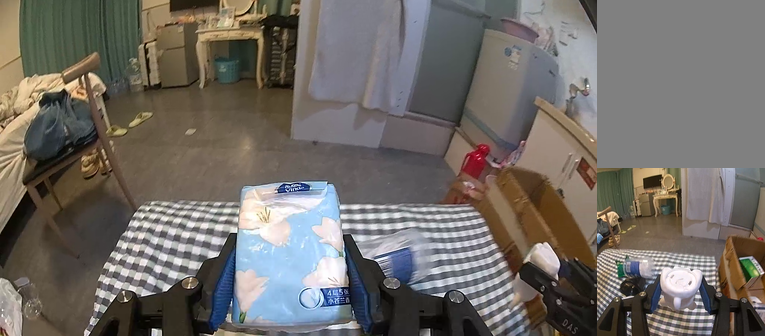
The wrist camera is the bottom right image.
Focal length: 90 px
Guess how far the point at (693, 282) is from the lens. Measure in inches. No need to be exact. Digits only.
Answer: 3
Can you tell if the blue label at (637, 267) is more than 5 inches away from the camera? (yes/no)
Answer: Yes.
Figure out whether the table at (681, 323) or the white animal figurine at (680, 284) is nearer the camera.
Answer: white animal figurine
